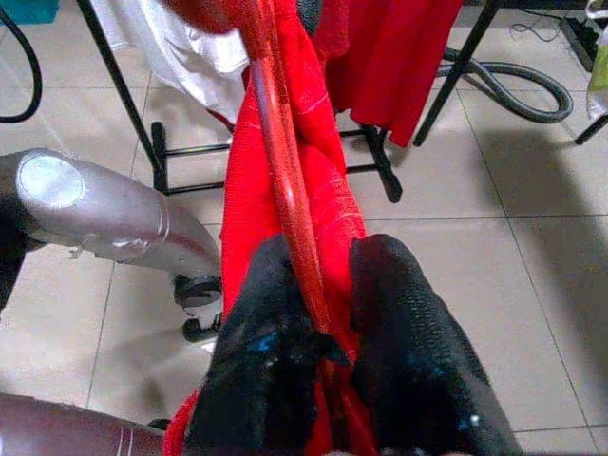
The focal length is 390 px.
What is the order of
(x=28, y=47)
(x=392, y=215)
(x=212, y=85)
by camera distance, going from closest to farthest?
(x=28, y=47) → (x=212, y=85) → (x=392, y=215)

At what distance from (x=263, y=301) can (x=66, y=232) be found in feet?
1.20

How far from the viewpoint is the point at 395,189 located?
1029mm

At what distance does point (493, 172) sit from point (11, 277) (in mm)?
1172

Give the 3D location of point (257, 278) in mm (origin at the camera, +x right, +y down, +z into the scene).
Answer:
(-9, 10, 72)

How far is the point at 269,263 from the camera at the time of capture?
7.4 cm

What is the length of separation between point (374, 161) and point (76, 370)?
929mm

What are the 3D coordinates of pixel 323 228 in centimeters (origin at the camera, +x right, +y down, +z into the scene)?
(0.6, 0.1, 11.2)

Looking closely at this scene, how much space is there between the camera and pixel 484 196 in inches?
42.82

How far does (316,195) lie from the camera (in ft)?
0.41

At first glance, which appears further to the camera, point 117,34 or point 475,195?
point 475,195

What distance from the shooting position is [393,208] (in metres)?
1.06

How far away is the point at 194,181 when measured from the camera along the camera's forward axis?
1.08m

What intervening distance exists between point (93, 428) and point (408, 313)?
380 mm

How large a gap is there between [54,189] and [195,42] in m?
0.40

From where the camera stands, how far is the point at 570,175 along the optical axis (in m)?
1.13

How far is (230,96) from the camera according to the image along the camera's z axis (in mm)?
773

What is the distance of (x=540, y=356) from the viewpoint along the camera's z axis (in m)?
0.89

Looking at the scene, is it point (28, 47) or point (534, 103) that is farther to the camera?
point (534, 103)

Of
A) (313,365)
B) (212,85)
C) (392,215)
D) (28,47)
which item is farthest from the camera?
(392,215)

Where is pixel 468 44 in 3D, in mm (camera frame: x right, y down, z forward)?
(382, -416, 866)

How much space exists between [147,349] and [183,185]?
446mm

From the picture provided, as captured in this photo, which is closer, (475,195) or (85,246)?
(85,246)
